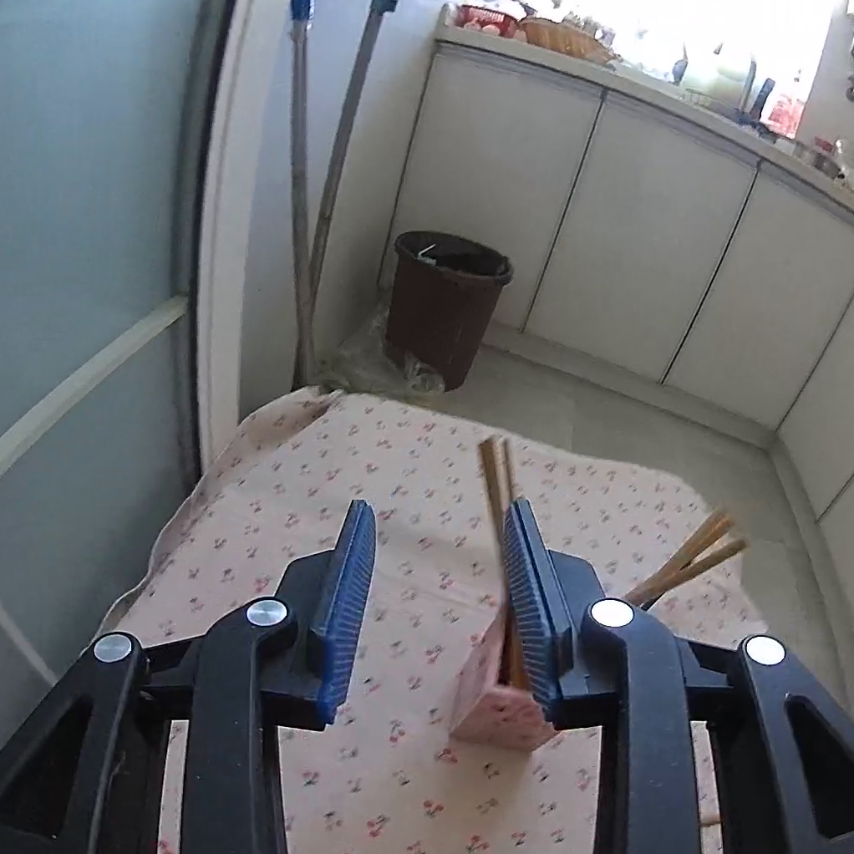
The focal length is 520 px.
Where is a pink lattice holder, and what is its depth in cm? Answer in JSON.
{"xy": [491, 714], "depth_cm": 28.7}
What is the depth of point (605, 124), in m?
1.010
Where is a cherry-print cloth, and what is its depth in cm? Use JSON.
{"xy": [412, 826], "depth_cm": 25.3}
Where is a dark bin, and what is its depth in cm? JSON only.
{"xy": [449, 283], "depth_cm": 99.4}
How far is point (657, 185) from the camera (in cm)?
104.9
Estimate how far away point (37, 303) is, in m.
0.216
